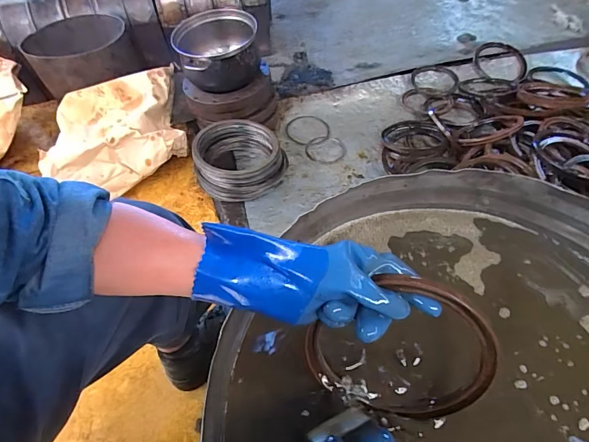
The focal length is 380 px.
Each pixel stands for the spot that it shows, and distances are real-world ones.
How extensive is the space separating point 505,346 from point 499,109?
878 mm

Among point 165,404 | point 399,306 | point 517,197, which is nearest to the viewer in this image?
point 399,306

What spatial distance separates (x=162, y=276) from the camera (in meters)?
0.34

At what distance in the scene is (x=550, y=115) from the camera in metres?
1.03

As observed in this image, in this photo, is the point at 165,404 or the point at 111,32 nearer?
the point at 165,404

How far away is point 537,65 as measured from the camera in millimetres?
1342

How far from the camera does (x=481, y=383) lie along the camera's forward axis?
15.39 inches

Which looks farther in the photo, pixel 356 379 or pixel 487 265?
pixel 487 265

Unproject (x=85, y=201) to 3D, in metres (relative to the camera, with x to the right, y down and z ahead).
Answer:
(-0.175, -0.017, 0.320)

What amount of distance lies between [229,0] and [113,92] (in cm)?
56.2

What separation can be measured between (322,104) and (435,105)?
14.16 inches

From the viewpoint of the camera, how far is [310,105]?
3.796ft

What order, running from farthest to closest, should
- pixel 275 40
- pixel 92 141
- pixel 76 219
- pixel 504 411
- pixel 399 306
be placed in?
pixel 275 40
pixel 92 141
pixel 504 411
pixel 399 306
pixel 76 219

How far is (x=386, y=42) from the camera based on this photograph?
58.71 inches

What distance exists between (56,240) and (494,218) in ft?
1.87

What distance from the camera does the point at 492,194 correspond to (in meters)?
0.55

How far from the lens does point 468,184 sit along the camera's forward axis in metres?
0.55

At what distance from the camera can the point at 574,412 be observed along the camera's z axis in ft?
1.39

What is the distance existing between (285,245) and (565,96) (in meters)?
1.19

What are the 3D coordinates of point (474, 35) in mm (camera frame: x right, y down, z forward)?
(730, -751, 1529)

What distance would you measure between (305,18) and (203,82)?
843 millimetres

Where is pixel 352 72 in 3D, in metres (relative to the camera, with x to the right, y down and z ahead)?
(0.205, -0.521, 1.330)

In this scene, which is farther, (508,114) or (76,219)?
(508,114)
